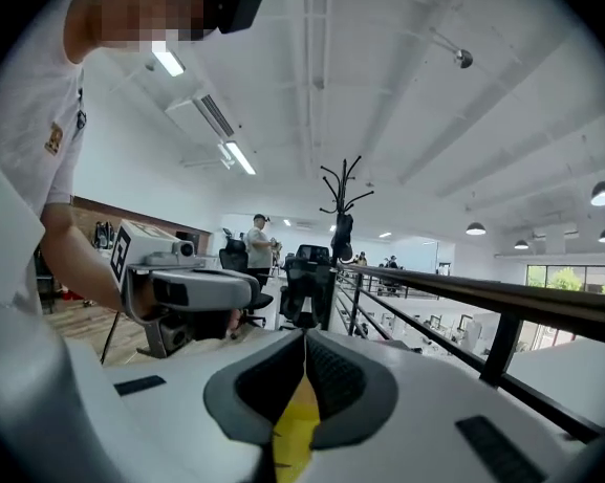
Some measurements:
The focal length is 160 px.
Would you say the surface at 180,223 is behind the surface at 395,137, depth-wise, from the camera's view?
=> yes
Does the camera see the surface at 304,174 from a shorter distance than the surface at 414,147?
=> no
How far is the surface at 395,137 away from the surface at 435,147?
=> 3.3 ft
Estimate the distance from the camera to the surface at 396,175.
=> I'd estimate 14.2 ft.
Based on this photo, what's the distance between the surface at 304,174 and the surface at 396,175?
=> Roughly 9.4 ft in a straight line.
